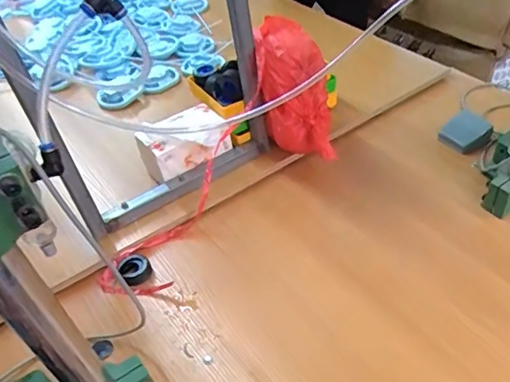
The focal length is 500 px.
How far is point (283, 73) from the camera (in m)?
0.880
